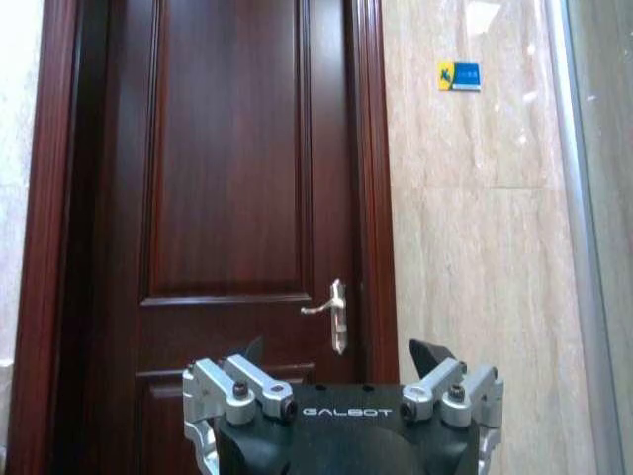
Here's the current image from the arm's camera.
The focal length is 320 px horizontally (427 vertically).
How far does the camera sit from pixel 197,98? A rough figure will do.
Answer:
898 millimeters.
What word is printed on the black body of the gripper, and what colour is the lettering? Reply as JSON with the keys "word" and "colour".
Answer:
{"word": "GALBOT", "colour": "white"}
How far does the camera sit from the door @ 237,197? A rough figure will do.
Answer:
873 millimeters.
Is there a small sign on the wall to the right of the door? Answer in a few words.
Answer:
Yes, there is one.
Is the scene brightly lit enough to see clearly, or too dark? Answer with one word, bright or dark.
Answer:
Bright
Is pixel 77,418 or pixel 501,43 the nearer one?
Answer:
Pixel 77,418.
